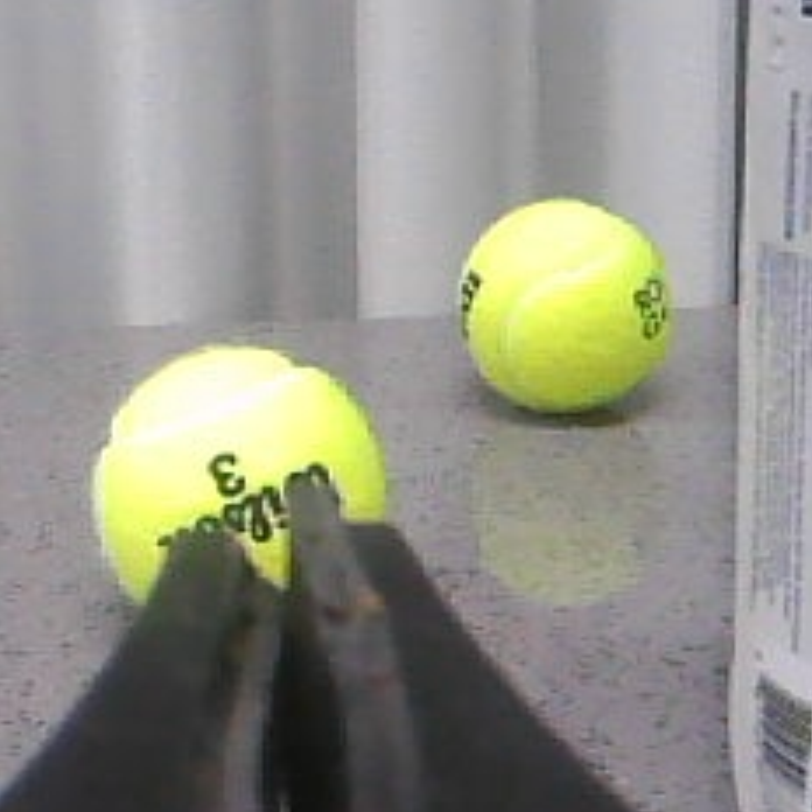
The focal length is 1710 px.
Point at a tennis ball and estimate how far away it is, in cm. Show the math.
Pixel: (565, 292)
Endpoints: (565, 201), (565, 411)
Apparent span = 411 - 201 = 210 px
True span: about 6.7 cm
Depth = focal length * true span / apparent span = 1710 * 6.7 / 210 = 54.6 cm
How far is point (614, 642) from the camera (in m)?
0.395
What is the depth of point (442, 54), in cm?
66.3
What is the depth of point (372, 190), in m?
0.673
